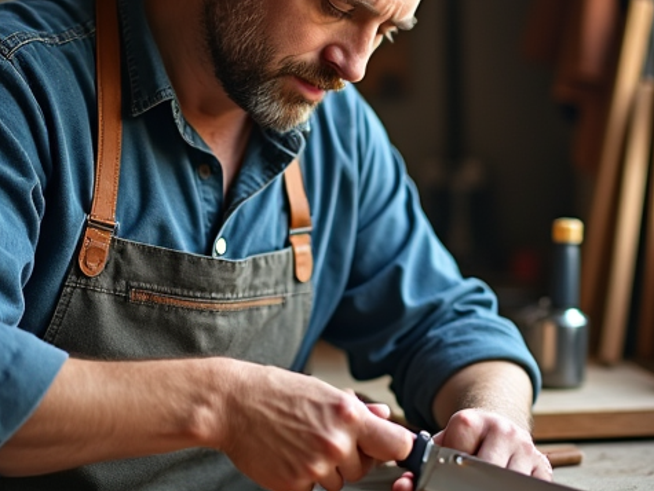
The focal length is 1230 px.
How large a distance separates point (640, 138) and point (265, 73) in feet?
4.16

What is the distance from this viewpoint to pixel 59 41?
1.68 meters

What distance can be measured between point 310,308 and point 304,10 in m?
0.49

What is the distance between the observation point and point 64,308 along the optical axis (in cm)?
164

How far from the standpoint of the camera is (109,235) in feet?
5.42

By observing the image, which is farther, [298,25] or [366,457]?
[298,25]

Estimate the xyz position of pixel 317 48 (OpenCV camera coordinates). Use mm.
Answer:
(-13, -273, 1694)

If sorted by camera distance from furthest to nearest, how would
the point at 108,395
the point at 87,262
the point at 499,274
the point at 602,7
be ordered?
the point at 499,274, the point at 602,7, the point at 87,262, the point at 108,395

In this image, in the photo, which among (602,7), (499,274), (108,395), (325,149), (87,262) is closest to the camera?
(108,395)

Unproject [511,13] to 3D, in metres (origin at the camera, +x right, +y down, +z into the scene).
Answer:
(0.62, -0.78, 4.09)

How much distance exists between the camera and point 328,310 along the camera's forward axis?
6.54ft

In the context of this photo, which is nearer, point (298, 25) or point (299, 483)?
point (299, 483)

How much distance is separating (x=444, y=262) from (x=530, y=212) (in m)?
2.14

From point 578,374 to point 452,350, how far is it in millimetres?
487

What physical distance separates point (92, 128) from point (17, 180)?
19 cm

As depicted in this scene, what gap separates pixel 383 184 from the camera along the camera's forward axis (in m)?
2.04

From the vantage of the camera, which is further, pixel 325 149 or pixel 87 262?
pixel 325 149

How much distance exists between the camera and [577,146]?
10.3ft

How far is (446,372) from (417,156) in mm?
2373

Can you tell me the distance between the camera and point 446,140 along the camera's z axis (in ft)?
13.5

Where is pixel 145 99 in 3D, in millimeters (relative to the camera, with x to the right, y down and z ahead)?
(-252, -203, 1706)

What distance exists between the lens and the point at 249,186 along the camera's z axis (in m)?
1.80

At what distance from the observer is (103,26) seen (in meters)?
1.73
